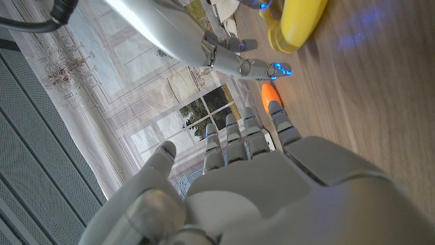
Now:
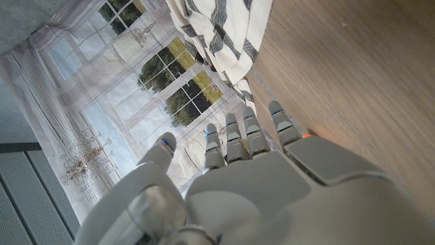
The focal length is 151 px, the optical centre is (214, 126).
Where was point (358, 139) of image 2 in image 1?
[293, 88]
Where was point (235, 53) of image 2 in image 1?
out of view
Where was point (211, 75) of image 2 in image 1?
[206, 8]
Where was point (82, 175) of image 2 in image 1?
[65, 83]
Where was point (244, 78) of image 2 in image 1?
[233, 18]
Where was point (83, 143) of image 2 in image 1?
[63, 50]
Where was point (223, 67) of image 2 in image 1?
[215, 0]
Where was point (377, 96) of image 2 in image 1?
[303, 50]
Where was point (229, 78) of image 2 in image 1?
[218, 14]
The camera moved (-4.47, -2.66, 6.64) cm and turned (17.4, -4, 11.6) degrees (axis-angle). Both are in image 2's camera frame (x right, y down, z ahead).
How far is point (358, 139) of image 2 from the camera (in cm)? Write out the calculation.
Match in image 1: (293, 88)
Lens distortion: small
Corrected for the turn = (293, 88) rotated by (-17.4, 4, -11.6) degrees = (298, 118)
Shift in x = 298 - 358 = -60 px
Pixels from centre = 298 - 214 = 84 px
Depth = (focal length × move right - pixels from centre × move ahead) / shift = (151 × (-4.47) - 84 × 6.64) / (-60) = (-674.97 - 557.76) / (-60) = -1232.73 / (-60) = 20.5 cm
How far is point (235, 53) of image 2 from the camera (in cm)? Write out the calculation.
Match in image 1: out of view, so can't triangulate
Depth by eye ≈ 37.5 cm
